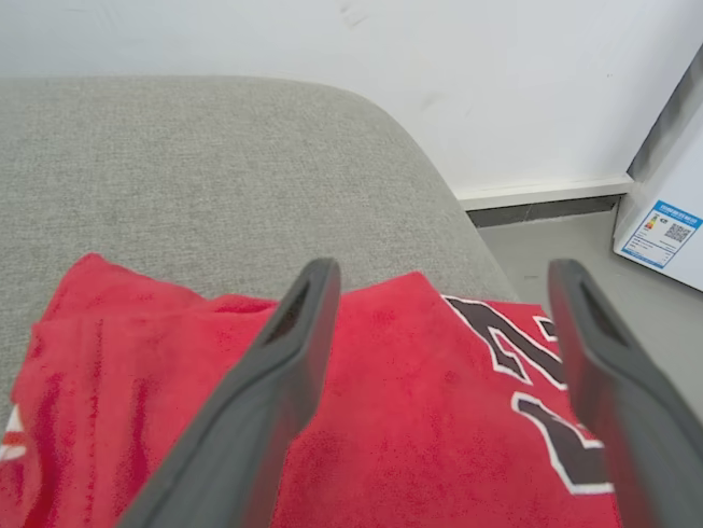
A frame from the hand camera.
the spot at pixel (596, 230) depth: 93.7 centimetres
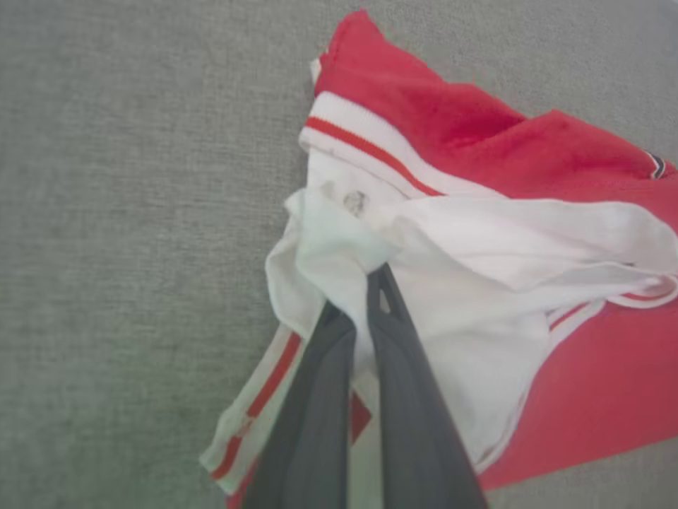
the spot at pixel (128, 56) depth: 14.1 centimetres
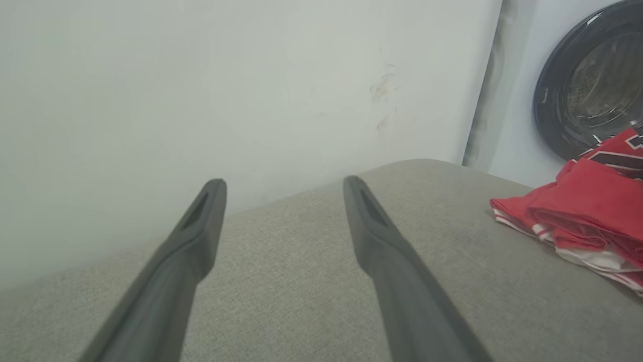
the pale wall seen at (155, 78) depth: 40.3 centimetres
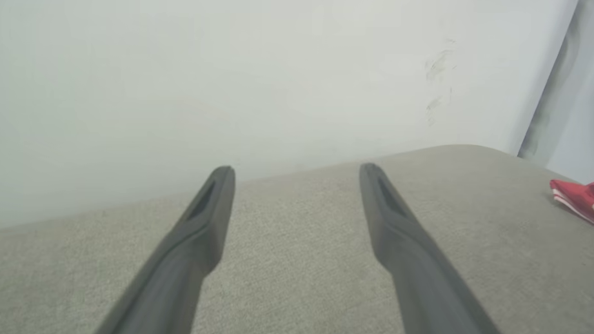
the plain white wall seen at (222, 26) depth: 45.6 centimetres
